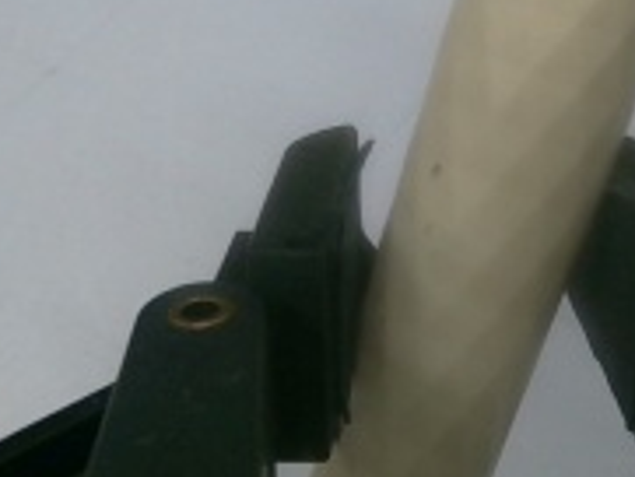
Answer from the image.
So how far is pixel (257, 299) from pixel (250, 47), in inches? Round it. It's about 8 in.
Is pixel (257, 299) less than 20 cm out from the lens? yes
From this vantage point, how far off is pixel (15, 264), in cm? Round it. Looks like 23 cm.
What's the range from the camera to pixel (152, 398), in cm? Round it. 6 cm, roughly.
